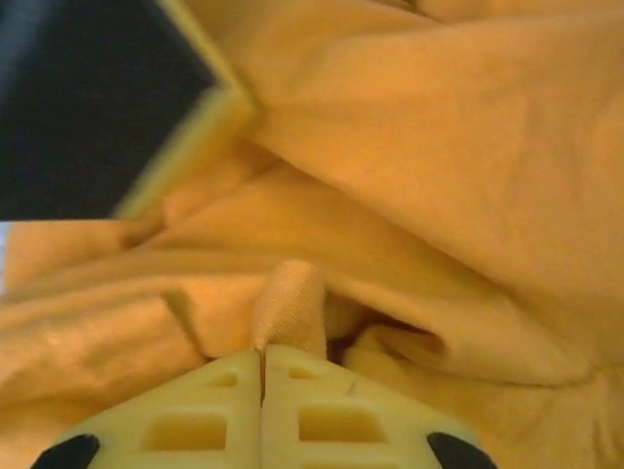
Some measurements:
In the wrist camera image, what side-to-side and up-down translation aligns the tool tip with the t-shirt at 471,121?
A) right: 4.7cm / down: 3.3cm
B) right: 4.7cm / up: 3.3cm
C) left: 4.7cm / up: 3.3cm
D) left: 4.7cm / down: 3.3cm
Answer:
B
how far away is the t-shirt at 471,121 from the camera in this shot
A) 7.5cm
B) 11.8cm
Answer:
B
